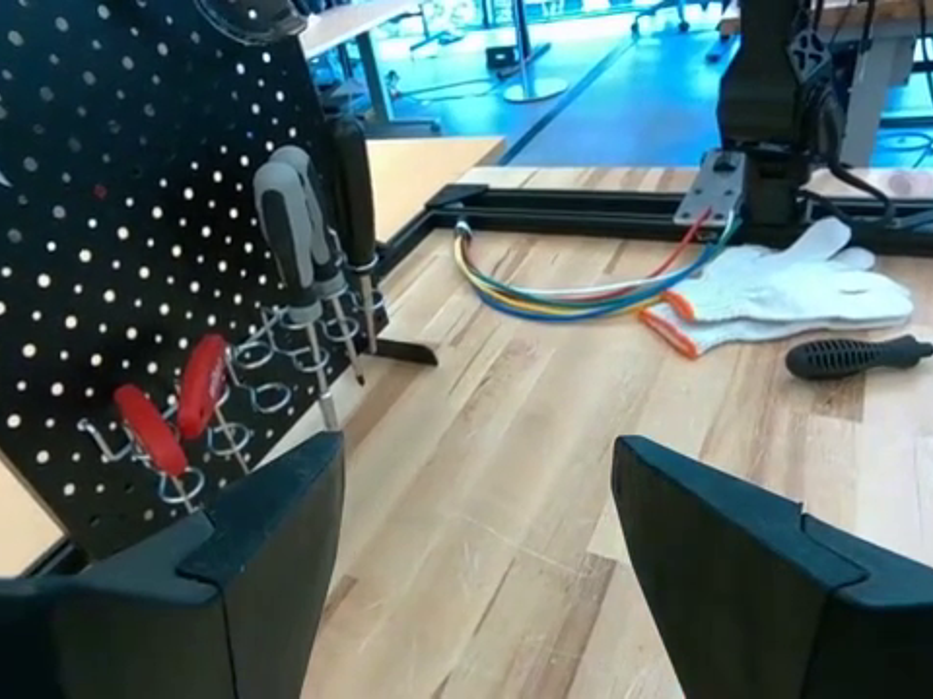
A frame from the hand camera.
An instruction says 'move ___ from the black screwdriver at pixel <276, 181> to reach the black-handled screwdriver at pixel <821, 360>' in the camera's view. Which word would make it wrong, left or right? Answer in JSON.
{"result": "left"}
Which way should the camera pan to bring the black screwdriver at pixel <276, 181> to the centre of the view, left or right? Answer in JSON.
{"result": "left"}
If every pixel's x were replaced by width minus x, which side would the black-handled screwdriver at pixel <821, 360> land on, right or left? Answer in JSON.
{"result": "left"}
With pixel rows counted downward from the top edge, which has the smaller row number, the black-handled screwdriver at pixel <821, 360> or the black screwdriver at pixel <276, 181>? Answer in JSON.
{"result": "the black screwdriver"}
